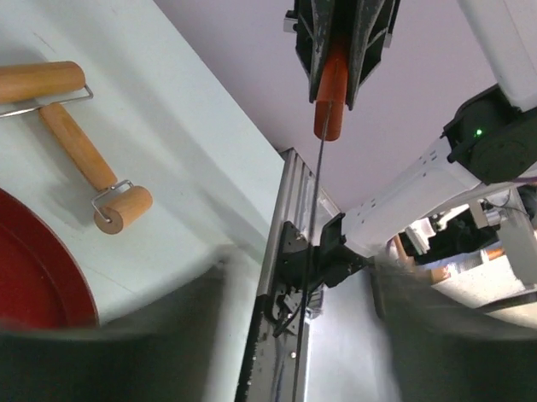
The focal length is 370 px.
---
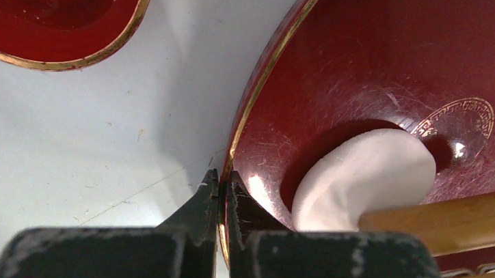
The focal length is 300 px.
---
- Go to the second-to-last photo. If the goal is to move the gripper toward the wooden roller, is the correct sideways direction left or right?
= left
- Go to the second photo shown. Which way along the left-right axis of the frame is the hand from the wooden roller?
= left
